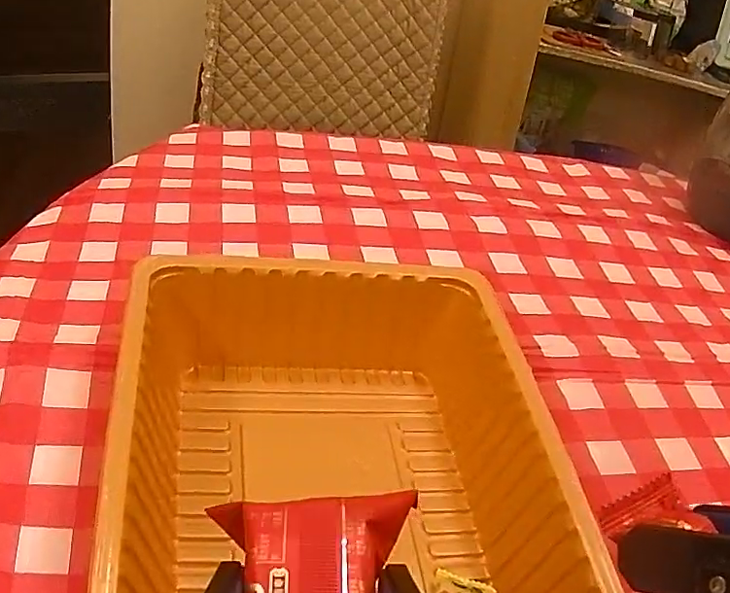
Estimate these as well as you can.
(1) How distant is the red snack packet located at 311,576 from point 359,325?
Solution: Approximately 31.5 centimeters.
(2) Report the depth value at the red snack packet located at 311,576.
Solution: Approximately 13.6 centimeters.
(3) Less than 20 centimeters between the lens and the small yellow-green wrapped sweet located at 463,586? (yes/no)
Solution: No.
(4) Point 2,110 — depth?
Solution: Approximately 262.5 centimeters.
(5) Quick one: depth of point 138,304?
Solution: Approximately 37.9 centimeters.
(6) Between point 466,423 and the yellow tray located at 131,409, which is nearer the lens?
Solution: The yellow tray located at 131,409.
